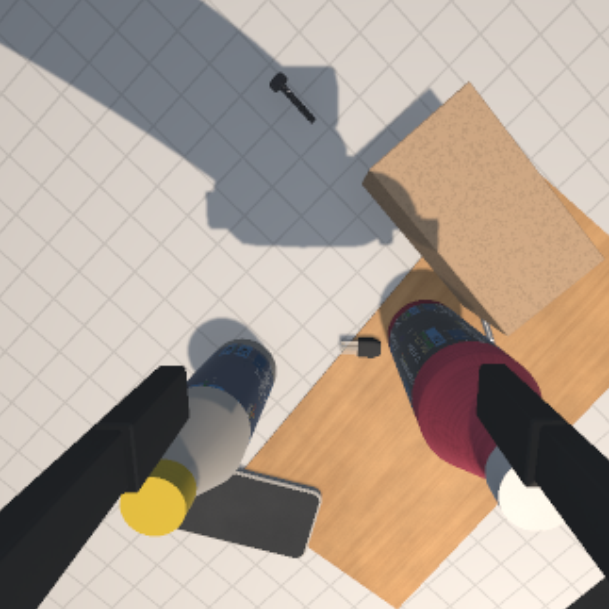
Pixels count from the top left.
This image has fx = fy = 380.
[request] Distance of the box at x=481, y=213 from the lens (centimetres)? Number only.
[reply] 21.0
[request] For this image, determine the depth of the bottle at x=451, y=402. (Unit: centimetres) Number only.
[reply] 17.3
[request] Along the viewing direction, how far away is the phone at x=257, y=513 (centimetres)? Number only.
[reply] 36.3
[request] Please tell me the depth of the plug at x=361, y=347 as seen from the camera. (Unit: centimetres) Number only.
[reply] 31.4
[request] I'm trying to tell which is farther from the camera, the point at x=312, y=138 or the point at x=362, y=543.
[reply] point at x=362, y=543
